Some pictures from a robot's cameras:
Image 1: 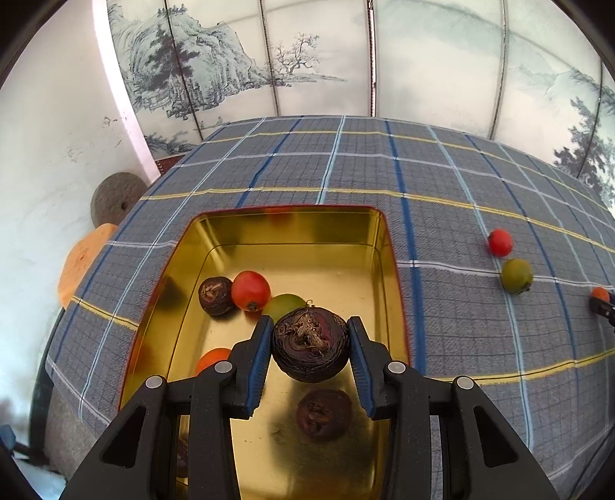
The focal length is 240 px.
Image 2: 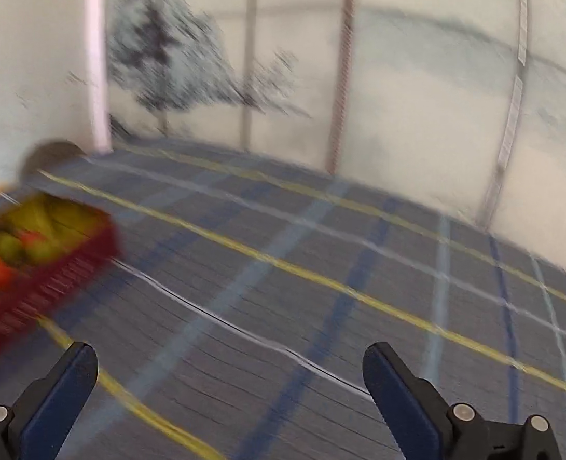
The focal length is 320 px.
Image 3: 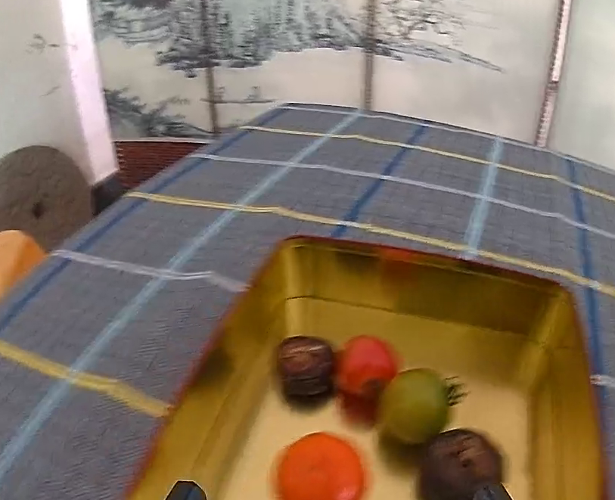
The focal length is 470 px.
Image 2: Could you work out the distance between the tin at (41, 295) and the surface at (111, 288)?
0.077 m
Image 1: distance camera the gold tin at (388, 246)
0.164 m
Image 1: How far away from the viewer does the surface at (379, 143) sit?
0.381 m
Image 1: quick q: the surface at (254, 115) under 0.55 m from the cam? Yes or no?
no
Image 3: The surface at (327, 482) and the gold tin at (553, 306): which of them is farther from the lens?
the gold tin at (553, 306)
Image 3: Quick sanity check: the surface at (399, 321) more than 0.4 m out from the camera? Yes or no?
no
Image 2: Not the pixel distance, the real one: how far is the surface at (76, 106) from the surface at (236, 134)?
1.073 m
